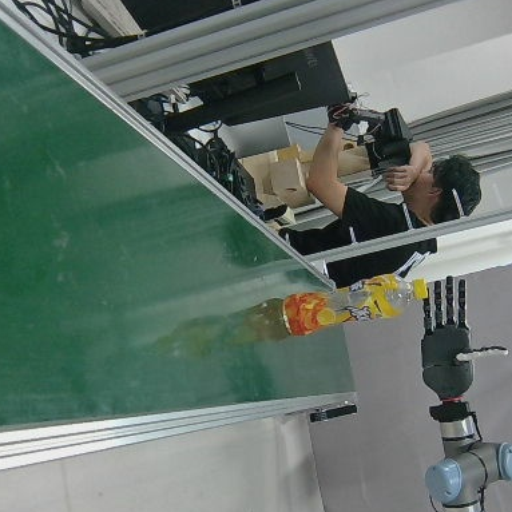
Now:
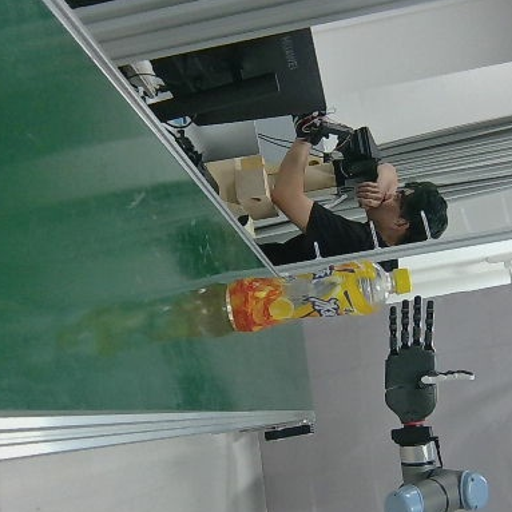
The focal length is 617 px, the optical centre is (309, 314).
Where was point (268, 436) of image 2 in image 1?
[313, 418]
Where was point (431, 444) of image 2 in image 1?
[468, 419]
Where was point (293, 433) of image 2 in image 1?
[337, 414]
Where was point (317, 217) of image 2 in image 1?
[352, 202]
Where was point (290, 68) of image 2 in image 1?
[310, 65]
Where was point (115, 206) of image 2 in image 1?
[141, 235]
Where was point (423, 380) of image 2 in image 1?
[458, 357]
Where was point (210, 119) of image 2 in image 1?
[240, 120]
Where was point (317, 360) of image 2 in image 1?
[358, 342]
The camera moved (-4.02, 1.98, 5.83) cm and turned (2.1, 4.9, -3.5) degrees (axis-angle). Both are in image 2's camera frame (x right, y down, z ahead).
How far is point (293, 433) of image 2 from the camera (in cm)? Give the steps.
Same point in image 1: (337, 414)
Lens distortion: small
Corrected for the turn = (337, 414) rotated by (-2.1, -4.9, 3.5) degrees = (277, 437)
Shift in x = 277 - 293 = -16 px
Pixels from centre = 277 - 309 = -32 px
Depth = (focal length · move right - pixels from centre · move ahead) / shift = (617 · (-4.02) - (-32) · 5.83) / (-16) = (-2480.34 - (-186.56)) / (-16) = -2293.78 / (-16) = 143.4 cm
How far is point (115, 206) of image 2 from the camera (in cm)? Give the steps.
Same point in image 1: (141, 235)
Lens distortion: small
Corrected for the turn = (141, 235) rotated by (-2.1, -4.9, 3.5) degrees = (88, 244)
Shift in y = 244 - 206 = 38 px
Pixels from centre = 244 - 314 = -70 px
Depth = (focal length · move down - pixels from centre · move ahead) / shift = (617 · 1.98 - (-70) · 5.83) / 38 = (1221.66 - (-408.1)) / 38 = 1629.76 / 38 = 42.9 cm
